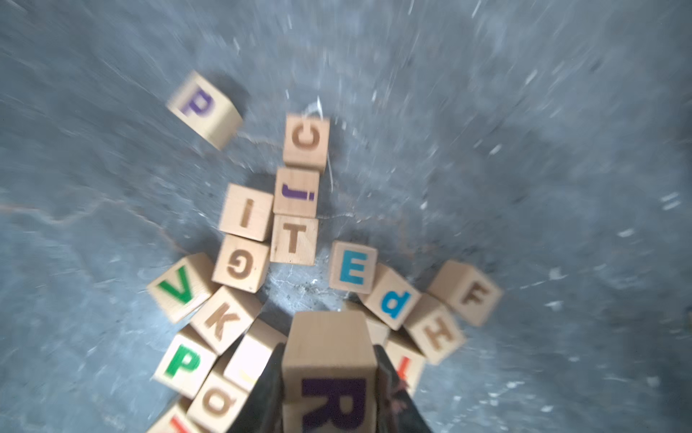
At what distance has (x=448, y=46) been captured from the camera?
20.5cm

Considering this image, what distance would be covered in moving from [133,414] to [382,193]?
0.24 meters

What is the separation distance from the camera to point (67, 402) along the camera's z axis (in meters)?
0.18

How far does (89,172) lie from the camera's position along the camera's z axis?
0.18m

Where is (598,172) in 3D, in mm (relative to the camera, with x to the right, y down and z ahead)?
(233, -36, 214)

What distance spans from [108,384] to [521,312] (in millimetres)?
329

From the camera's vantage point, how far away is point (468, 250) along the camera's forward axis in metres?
0.20

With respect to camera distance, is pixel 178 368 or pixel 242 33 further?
pixel 242 33

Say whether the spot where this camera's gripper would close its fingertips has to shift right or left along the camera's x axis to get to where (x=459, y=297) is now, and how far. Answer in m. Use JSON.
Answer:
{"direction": "right", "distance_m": 0.087}

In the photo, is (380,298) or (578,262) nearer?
(380,298)

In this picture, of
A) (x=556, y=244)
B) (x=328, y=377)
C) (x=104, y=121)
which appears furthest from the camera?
(x=556, y=244)

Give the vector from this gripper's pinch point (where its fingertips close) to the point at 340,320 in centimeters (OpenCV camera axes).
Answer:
(0.2, -1.3, 0.1)

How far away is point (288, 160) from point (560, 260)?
24.1cm

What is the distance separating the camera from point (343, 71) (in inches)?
7.75

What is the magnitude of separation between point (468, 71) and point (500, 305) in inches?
7.32

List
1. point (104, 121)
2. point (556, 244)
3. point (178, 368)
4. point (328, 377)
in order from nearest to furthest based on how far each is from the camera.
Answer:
point (328, 377)
point (178, 368)
point (104, 121)
point (556, 244)

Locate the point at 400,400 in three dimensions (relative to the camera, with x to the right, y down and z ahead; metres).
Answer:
(0.018, 0.046, 0.065)

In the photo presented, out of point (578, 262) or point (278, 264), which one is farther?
point (578, 262)

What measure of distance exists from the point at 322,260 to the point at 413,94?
148 millimetres

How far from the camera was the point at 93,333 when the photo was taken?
179 mm

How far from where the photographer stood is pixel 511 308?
204 millimetres

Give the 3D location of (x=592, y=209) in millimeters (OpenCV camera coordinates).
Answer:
(226, -6, 212)

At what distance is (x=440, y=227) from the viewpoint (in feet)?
0.66

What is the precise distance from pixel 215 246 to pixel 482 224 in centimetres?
21.7

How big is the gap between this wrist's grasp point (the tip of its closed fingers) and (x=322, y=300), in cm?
9.8

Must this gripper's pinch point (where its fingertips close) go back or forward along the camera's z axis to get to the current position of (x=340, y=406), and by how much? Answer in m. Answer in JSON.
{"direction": "back", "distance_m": 0.020}

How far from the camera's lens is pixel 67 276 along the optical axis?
178 millimetres
